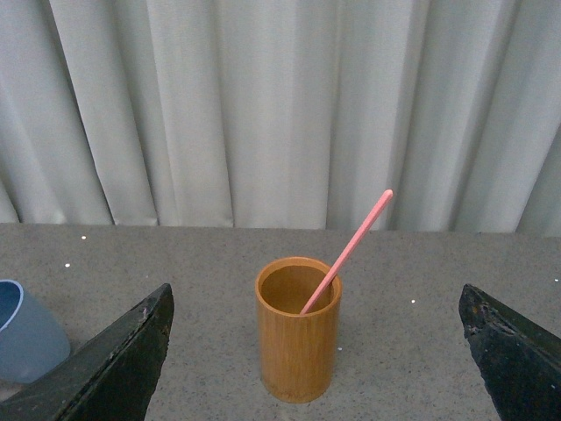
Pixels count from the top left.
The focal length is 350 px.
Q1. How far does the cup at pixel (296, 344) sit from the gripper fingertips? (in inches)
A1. 9.1 in

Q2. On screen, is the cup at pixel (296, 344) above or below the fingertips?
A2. below

